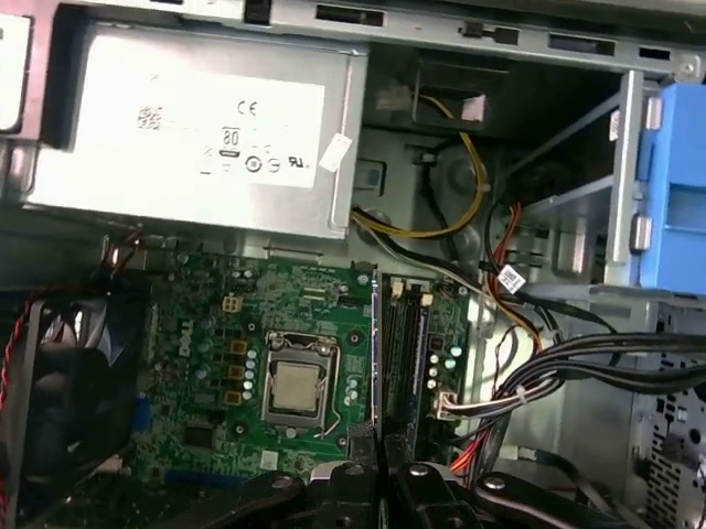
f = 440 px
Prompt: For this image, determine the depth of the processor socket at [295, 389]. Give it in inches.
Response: Approximately 12in

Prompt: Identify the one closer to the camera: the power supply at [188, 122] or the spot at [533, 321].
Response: The power supply at [188, 122]

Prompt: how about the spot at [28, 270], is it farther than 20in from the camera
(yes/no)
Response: No

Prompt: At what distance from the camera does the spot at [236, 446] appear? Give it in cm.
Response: Approximately 31cm

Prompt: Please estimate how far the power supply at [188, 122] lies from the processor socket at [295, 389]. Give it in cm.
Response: Approximately 20cm

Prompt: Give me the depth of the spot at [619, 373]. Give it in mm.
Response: Approximately 224mm

